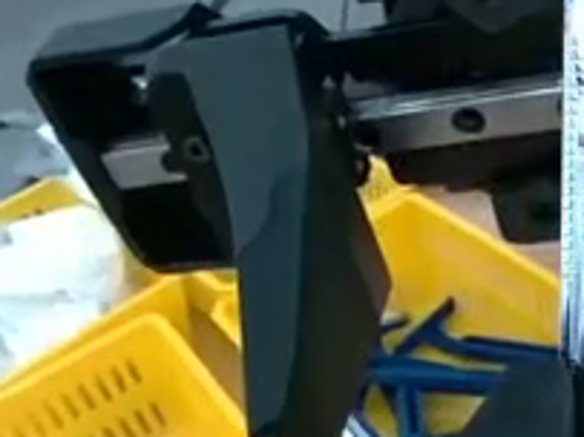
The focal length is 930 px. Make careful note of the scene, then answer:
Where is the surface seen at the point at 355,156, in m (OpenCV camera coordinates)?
(0.012, -0.012, 0.182)

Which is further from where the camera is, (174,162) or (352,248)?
(174,162)

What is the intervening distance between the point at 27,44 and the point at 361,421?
3.312 m

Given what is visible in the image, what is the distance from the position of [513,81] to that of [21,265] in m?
0.347

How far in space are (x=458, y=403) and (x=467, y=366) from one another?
0.021 metres

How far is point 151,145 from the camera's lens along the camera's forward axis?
7.93 inches

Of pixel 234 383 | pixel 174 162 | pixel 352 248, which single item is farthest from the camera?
pixel 234 383

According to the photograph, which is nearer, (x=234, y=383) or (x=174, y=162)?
(x=174, y=162)

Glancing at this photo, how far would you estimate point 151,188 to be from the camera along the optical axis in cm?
21.1

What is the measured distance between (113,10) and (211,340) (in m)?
3.218

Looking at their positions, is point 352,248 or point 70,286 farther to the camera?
point 70,286

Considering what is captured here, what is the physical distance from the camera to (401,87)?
18.1 cm

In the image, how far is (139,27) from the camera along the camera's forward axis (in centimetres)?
18.7

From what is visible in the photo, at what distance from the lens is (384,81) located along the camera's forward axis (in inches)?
7.14

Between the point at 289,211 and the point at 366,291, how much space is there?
2.6 centimetres

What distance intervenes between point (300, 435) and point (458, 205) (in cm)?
41.8

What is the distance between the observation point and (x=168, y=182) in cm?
20.8

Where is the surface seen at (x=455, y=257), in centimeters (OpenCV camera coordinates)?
(7.6, 1.8, 43.0)

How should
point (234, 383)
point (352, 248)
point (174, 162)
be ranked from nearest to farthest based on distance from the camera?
point (352, 248)
point (174, 162)
point (234, 383)

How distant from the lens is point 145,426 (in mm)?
451

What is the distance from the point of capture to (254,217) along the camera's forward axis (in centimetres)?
14.9

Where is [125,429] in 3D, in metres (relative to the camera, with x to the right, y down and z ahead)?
(-0.071, 0.094, 0.449)

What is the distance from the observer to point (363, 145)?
7.26 inches
